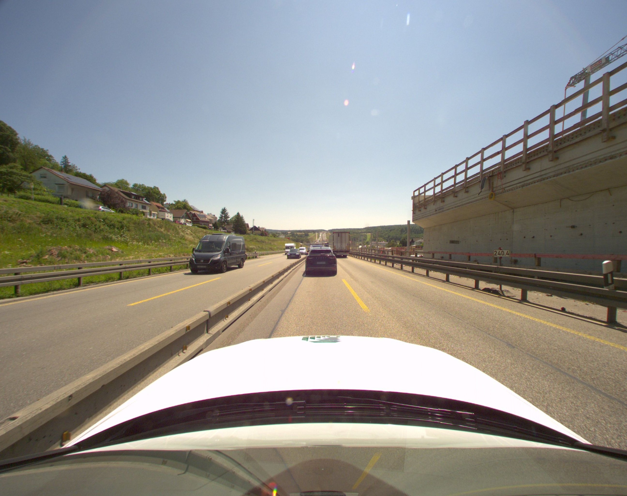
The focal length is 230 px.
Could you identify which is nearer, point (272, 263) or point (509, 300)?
point (509, 300)

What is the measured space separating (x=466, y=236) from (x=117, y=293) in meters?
18.6

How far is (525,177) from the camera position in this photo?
976 centimetres

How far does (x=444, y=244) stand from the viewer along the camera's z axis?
1831cm

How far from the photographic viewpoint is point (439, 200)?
1698 centimetres

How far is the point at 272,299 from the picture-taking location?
6959 mm

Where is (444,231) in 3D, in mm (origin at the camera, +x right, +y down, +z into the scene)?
(9892, -1157, 18343)

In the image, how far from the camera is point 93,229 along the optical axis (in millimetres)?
31098

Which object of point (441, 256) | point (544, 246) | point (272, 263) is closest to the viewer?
point (544, 246)

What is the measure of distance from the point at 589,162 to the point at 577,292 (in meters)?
5.26

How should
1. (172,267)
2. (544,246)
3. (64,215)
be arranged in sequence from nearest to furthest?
(544,246)
(172,267)
(64,215)

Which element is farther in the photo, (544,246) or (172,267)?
(172,267)

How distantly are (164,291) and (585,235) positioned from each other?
50.9 feet

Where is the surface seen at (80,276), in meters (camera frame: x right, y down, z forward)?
(-9.64, 1.21, 9.52)

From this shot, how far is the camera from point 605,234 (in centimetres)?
795

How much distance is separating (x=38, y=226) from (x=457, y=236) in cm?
4143

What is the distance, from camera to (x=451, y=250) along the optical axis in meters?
17.4

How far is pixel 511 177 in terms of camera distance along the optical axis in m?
10.5

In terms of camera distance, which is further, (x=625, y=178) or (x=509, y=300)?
(x=625, y=178)

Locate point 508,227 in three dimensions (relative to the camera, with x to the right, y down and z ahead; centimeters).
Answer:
(979, -97, 1202)

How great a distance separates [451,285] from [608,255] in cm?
416

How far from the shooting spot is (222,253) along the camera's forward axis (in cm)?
1514

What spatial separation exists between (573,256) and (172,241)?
50.7 meters
